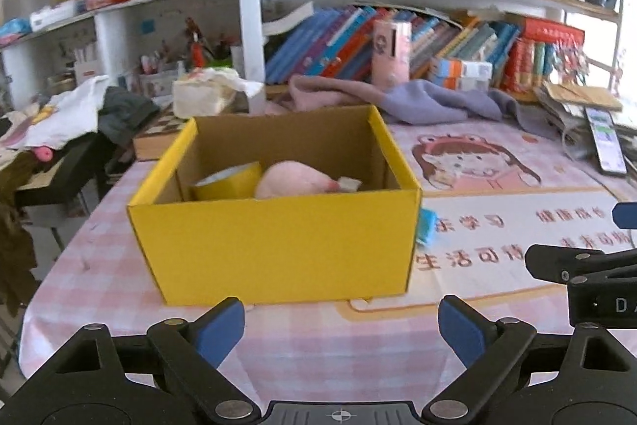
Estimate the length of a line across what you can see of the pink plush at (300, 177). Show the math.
Real size ≈ 7.1 cm
Endpoints: (260, 181), (327, 175)
Apparent size = √((327 - 260)² + (181 - 175)²) = 67 px
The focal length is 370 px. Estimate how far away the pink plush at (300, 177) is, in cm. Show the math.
Depth = focal length · real size / apparent size = 370 · 7.1 / 67 = 39.2 cm
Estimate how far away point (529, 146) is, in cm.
66.1
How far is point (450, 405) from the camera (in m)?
0.061
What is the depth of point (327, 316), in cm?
32.3
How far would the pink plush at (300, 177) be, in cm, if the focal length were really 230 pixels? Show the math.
Depth = focal length · real size / apparent size = 230 · 7.1 / 67 = 24.4 cm
